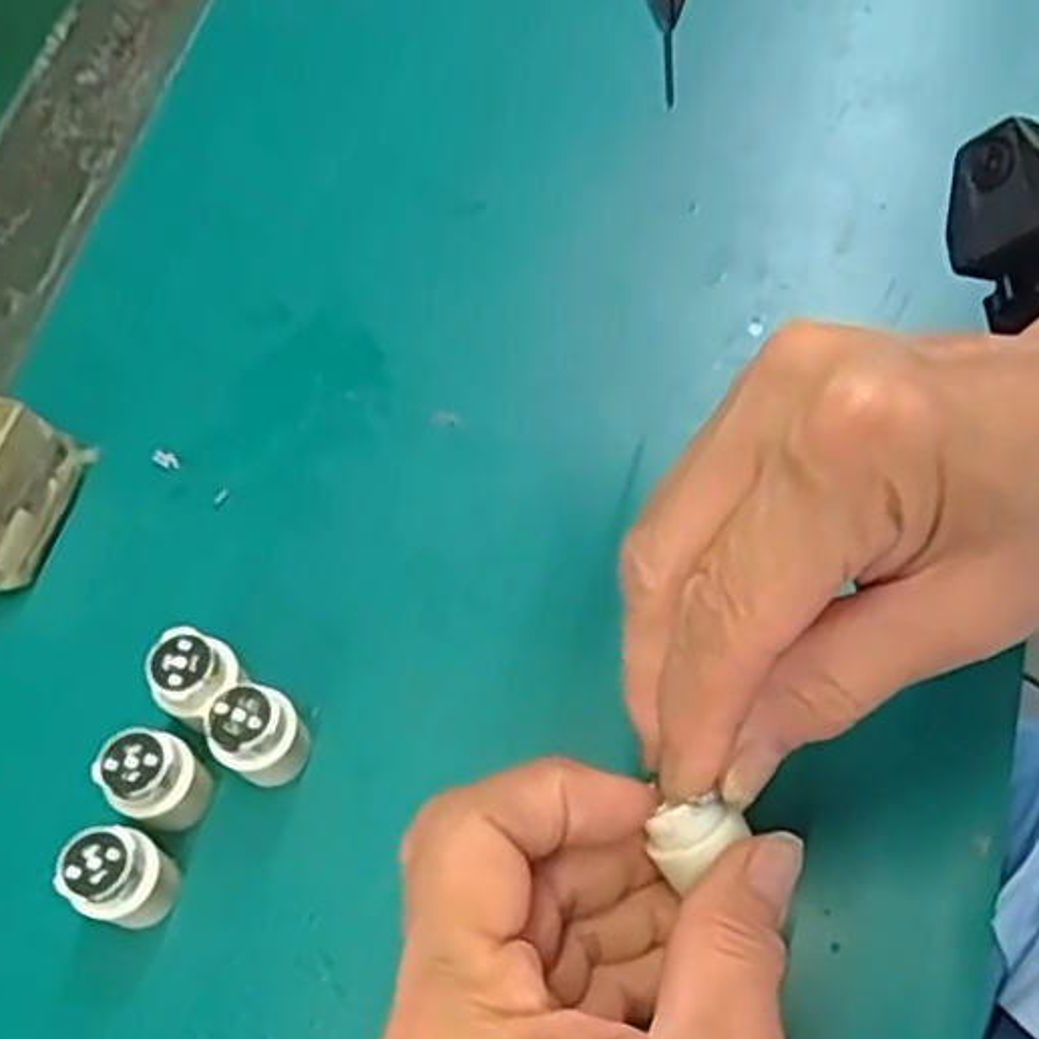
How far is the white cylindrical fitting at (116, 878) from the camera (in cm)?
27.8
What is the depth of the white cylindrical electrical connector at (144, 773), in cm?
28.8
